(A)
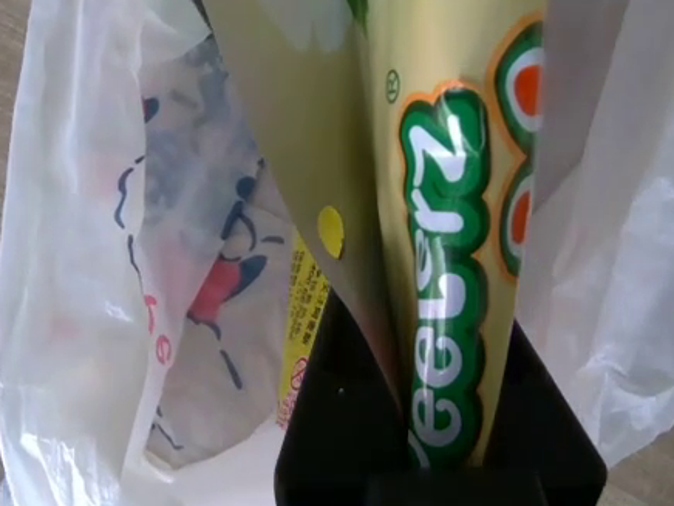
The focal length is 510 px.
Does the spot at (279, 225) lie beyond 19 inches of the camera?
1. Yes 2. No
2. No

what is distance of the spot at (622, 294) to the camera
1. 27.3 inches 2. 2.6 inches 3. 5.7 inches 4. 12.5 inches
3. 5.7 inches

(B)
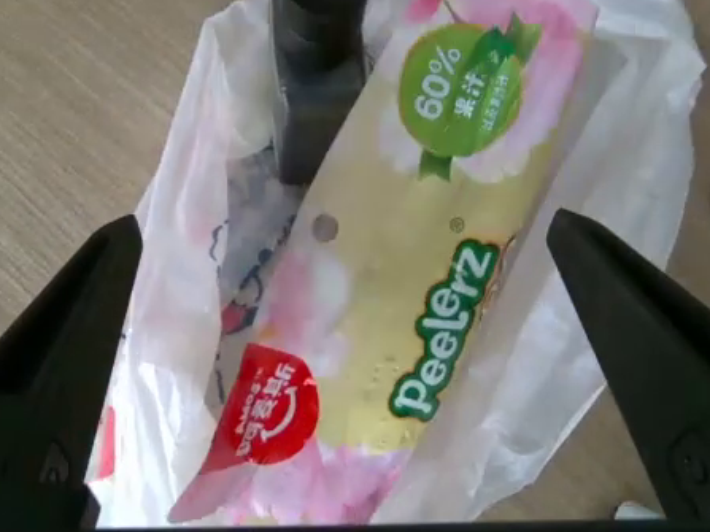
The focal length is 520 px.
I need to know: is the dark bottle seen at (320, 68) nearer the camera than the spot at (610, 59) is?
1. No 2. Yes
2. Yes

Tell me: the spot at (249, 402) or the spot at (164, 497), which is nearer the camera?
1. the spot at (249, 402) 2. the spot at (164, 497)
1. the spot at (249, 402)

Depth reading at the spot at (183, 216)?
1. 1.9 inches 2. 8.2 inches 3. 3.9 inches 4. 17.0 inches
2. 8.2 inches

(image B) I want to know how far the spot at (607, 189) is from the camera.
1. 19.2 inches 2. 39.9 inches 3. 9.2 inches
3. 9.2 inches

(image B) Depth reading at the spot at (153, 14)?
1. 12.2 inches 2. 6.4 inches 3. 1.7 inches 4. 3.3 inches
1. 12.2 inches

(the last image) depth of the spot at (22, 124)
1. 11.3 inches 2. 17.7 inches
1. 11.3 inches

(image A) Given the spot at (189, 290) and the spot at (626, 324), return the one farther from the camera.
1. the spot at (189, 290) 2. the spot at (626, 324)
1. the spot at (189, 290)

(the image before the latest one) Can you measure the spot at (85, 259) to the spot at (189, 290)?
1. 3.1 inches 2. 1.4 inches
1. 3.1 inches

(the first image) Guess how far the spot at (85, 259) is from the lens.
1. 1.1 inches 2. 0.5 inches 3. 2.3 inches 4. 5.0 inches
4. 5.0 inches

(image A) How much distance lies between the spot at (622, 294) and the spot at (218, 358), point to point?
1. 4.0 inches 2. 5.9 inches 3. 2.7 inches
2. 5.9 inches

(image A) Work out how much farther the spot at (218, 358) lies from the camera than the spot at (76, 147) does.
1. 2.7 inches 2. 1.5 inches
1. 2.7 inches

